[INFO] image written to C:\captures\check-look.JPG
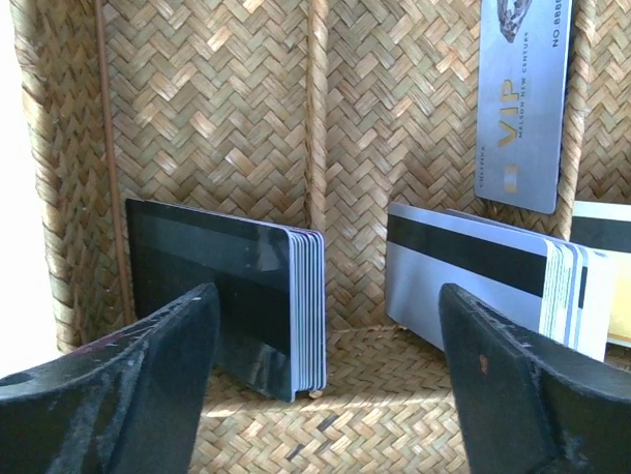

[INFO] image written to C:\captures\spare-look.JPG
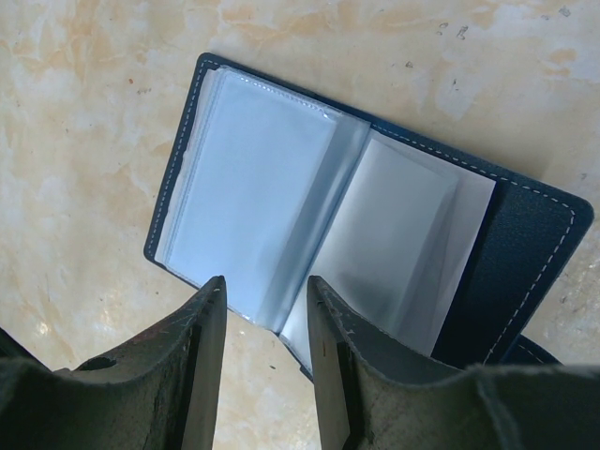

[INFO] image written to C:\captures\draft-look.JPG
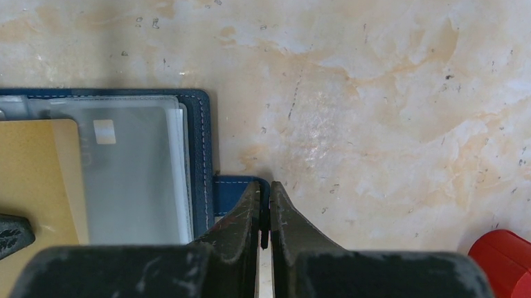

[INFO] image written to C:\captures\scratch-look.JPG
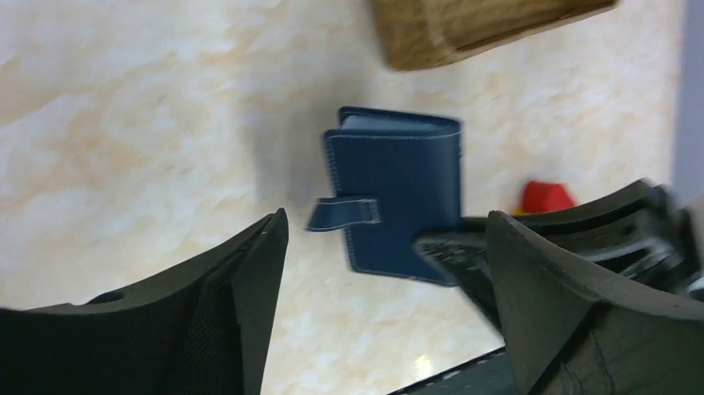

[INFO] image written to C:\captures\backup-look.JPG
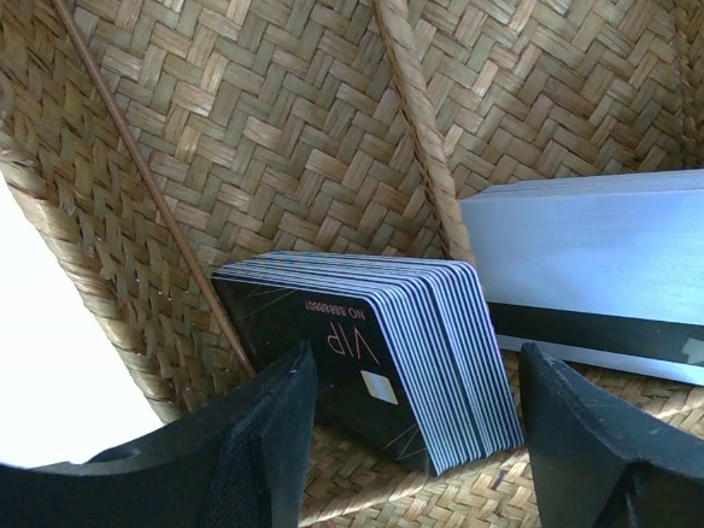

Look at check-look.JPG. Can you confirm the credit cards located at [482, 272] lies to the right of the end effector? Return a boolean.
True

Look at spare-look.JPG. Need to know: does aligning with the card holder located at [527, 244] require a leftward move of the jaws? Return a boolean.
False

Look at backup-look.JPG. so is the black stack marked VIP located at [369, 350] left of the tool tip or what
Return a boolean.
True

